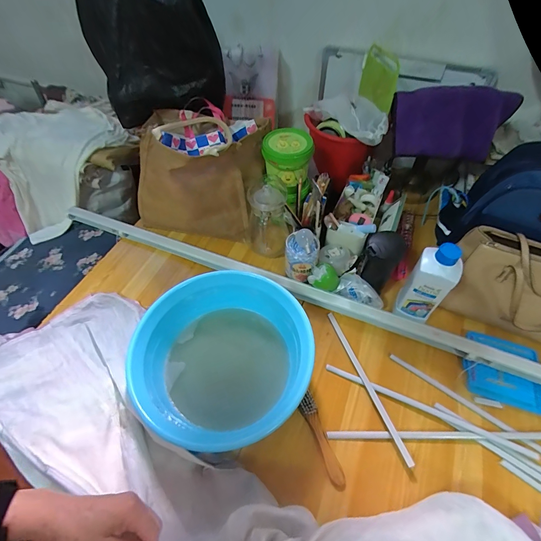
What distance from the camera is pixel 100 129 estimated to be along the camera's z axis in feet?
3.222

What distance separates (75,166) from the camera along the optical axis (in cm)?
100.0

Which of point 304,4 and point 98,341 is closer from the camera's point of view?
point 98,341

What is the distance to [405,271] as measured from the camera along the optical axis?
2.739ft

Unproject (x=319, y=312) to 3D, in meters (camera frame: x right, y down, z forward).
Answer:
(0.123, 0.105, 0.775)

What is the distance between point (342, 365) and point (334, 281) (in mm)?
203

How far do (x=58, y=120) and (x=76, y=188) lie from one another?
0.230 metres

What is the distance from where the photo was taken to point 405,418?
24.60 inches

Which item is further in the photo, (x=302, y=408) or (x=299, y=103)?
(x=299, y=103)

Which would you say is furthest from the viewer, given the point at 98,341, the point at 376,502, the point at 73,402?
the point at 98,341

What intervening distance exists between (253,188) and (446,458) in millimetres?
716

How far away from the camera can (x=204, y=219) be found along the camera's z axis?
2.828 feet

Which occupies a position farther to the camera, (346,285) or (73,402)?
(346,285)

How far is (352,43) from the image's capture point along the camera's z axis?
95.9 cm

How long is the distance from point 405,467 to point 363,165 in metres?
0.751

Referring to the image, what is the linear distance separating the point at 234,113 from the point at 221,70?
0.218 m

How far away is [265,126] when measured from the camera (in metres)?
0.809

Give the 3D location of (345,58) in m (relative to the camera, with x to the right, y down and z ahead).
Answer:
(0.227, -0.639, 0.932)

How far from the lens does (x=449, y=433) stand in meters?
0.605

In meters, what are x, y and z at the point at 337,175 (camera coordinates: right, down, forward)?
(0.219, -0.312, 1.012)

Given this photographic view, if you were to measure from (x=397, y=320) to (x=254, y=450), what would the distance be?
1.390 ft

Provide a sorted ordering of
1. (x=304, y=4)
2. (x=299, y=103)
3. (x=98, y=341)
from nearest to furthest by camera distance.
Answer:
(x=98, y=341) → (x=304, y=4) → (x=299, y=103)

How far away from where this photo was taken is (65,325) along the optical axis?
0.742 m
